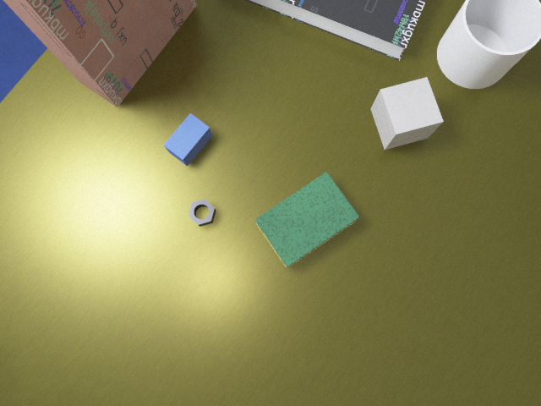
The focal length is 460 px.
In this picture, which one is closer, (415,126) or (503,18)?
(415,126)

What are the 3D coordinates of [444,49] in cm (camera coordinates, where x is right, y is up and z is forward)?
(19.7, 17.4, 52.6)

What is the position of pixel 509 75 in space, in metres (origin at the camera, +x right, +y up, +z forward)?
(0.279, 0.149, 0.543)

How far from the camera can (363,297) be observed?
49.6 centimetres

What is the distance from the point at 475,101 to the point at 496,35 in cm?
8.6

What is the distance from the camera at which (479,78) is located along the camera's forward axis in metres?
0.515

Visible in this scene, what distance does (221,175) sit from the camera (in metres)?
0.525

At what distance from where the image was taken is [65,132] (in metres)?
0.538

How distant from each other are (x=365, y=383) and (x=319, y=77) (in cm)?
34.3

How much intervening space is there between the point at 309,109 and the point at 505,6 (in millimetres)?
239

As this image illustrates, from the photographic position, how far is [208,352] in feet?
1.599

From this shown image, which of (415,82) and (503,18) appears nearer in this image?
(415,82)

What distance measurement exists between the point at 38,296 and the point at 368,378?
0.362 metres

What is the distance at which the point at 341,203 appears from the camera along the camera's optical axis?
49.1 centimetres

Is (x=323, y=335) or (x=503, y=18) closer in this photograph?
(x=323, y=335)

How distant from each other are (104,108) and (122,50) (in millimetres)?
85

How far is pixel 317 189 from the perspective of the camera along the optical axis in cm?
49.5

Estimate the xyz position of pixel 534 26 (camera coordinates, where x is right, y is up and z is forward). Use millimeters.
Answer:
(276, 184, 485)

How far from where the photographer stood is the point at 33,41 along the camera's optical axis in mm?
1452

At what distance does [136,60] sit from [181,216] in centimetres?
18.2

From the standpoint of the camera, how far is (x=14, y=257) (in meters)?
0.510
